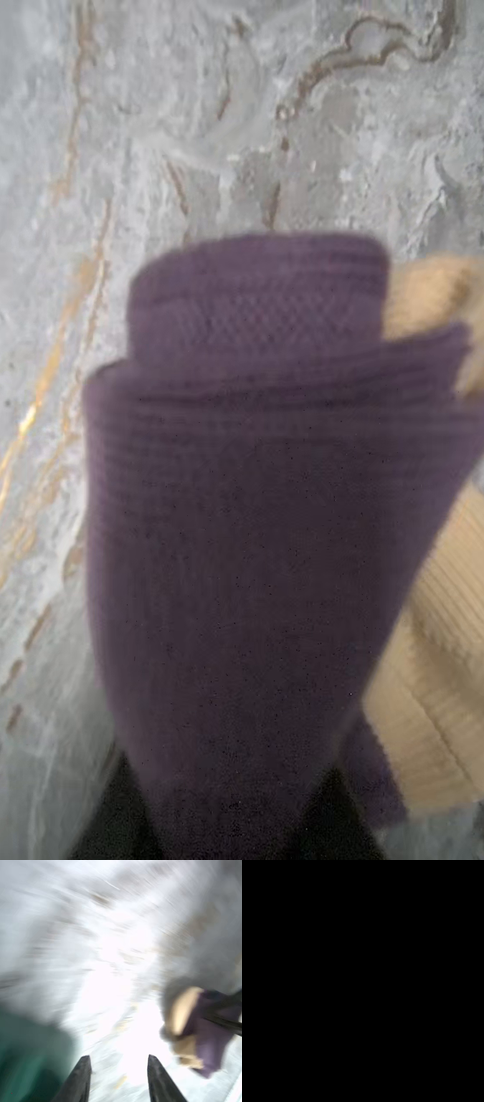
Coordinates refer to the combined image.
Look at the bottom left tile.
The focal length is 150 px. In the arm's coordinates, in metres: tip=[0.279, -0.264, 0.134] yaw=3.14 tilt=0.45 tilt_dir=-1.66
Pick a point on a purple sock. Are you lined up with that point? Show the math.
Purple sock: pixel (206, 1038)
Going straight down, the gripper lands at: (114, 1016)
Gap right in the picture: about 0.120 m
Gap up in the picture: about -0.020 m
Picture right, in the arm's axes = (cos(yaw), sin(yaw)) = (cos(3.14), sin(3.14)) = (-1.000, 0.002)
Picture up, in the arm's axes = (-sin(yaw), cos(yaw)) = (-0.002, -1.000)
Move = gap right * picture right + gap up * picture up = 0.120 * (-1.000, 0.002) + (-0.020) * (-0.002, -1.000) = (-0.120, 0.020) m
Target = tip + move = (0.279, -0.264) + (-0.120, 0.020) = (0.159, -0.244) m
Length of the move = sqrt((-0.120)^2 + 0.020^2) = 0.122 m
Lined up (within 0.02 m)? 0.122 >= 0.02, so no
